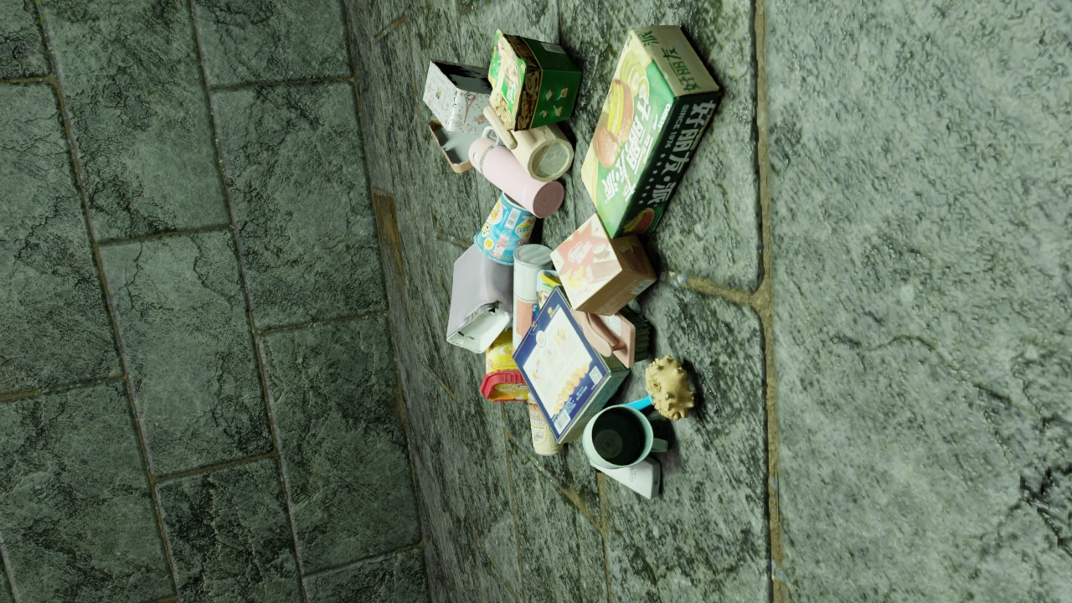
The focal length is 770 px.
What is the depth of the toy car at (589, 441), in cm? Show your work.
Endpoints: (592, 416), (600, 471)
True size ≈ 8.8 cm
Size in pixels = √((600 − 592)² + (471 − 416)²) = 56 px
Distance = focal length × true size / size in pixels = 770 × 8.8 / 56 = 121.0 cm
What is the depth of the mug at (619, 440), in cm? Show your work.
Endpoints: (582, 444), (667, 444)
True size ≈ 11.7 cm
Size in pixels = 667 − 582 = 85 px
Distance = focal length × true size / size in pixels = 770 × 11.7 / 85 = 106.0 cm
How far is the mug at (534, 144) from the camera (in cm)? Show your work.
Endpoints: (490, 106), (554, 180)
True size ≈ 15.0 cm
Size in pixels = √((554 − 490)² + (180 − 106)²) = 98 px
Distance = focal length × true size / size in pixels = 770 × 15.0 / 98 = 117.9 cm
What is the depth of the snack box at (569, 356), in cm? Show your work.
Endpoints: (555, 287), (565, 443)
True size ≈ 24.6 cm
Size in pixels = √((565 − 555)² + (443 − 287)²) = 156 px
Distance = focal length × true size / size in pixels = 770 × 24.6 / 156 = 121.4 cm
